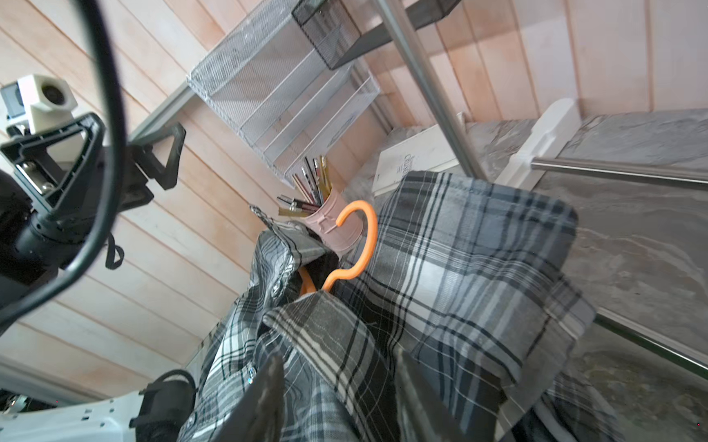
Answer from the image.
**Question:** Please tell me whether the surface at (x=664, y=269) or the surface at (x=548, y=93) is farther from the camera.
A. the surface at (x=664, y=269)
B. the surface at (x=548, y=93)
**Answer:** B

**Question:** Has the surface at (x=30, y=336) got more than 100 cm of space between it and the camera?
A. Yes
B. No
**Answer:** B

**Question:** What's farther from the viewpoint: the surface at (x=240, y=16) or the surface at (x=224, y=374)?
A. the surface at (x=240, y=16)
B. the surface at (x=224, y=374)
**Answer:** A

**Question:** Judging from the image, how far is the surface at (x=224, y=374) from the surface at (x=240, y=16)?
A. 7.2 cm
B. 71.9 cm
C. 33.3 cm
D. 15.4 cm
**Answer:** B

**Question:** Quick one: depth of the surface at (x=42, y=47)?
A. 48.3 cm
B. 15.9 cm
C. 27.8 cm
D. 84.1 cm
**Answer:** A

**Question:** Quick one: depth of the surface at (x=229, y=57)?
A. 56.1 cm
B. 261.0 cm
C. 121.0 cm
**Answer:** A

